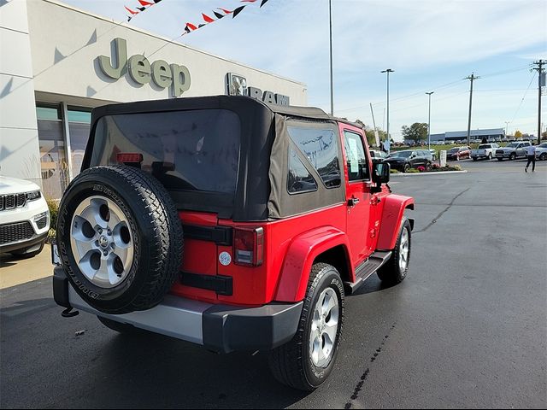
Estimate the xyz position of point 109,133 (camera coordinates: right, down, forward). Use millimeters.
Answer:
(-1281, -558, 3135)

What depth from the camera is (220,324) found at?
232 cm

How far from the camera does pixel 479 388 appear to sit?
273 cm

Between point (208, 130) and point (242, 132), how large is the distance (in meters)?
0.27

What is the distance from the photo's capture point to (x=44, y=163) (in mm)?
11125

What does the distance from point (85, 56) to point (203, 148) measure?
10337mm

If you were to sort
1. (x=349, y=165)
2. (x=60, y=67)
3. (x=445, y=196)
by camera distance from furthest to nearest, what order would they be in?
(x=445, y=196) > (x=60, y=67) > (x=349, y=165)

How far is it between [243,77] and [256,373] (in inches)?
613

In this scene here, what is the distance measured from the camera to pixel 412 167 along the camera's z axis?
103 feet

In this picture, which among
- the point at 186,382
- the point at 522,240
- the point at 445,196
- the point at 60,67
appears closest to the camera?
the point at 186,382

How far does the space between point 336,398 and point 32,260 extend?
18.4 ft

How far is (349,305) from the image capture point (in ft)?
14.2

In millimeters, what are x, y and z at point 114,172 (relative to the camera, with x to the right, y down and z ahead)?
(-974, -196, 2447)

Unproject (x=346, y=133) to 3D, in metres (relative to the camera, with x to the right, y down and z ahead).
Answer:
(0.70, -0.68, 3.83)

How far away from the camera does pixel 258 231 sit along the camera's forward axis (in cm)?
238

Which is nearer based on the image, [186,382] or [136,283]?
[136,283]

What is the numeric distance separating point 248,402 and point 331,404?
54 cm

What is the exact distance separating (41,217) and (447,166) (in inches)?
1130

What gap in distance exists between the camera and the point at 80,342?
350 cm

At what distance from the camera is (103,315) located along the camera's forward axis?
2852mm

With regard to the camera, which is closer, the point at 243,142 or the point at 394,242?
the point at 243,142

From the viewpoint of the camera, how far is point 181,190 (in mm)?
2688

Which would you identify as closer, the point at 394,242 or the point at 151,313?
the point at 151,313
